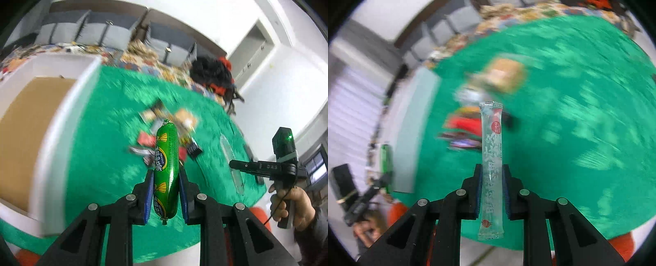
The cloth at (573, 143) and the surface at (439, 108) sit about 39.4 centimetres from each other.
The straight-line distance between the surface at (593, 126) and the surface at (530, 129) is 11.9 centimetres.
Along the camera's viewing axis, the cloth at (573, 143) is 17.4 centimetres out.
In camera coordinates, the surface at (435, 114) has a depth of 39.7 centimetres.
